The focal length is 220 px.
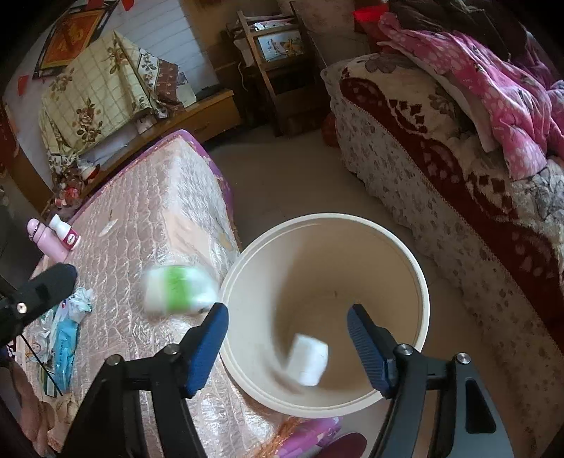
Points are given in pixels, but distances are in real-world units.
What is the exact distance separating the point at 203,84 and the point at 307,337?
5.642 feet

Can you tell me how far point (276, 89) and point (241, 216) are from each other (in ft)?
2.752

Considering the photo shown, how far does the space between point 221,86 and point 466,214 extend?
5.459 feet

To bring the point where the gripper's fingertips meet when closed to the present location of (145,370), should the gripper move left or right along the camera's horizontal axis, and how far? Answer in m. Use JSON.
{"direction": "left", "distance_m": 0.056}

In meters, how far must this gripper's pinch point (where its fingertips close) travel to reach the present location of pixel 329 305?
0.331

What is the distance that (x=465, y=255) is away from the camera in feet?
1.178

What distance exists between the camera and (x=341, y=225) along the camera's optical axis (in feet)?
0.979

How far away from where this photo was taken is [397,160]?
0.473 metres

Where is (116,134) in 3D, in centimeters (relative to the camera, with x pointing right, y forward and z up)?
(-131.5, 111.9, 88.4)

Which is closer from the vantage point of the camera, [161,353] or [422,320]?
[161,353]

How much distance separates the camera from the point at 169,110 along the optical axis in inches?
43.29

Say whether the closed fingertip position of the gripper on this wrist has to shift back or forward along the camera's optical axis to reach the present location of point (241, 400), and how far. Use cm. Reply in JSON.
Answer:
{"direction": "forward", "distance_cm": 6.4}

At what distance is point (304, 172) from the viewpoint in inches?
38.96

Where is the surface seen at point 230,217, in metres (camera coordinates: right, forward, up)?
(-0.175, 0.667, 0.096)

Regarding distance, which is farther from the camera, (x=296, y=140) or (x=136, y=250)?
(x=296, y=140)

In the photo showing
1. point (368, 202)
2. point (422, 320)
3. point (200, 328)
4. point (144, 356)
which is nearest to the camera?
point (200, 328)

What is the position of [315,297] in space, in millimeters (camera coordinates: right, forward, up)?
(63, 452, -105)

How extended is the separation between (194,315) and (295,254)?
198mm

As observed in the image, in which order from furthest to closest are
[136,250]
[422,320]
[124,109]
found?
[124,109] → [136,250] → [422,320]

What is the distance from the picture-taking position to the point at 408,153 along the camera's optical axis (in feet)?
1.286

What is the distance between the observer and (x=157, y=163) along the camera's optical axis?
1.460 feet

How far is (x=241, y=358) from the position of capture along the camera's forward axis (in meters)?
0.241

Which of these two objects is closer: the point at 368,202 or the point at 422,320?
the point at 422,320

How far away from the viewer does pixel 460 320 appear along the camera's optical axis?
445mm

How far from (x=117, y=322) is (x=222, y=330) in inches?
7.49

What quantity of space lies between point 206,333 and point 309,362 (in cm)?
34.3

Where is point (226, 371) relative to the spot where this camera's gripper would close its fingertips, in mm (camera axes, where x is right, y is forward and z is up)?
(-69, 83, -105)
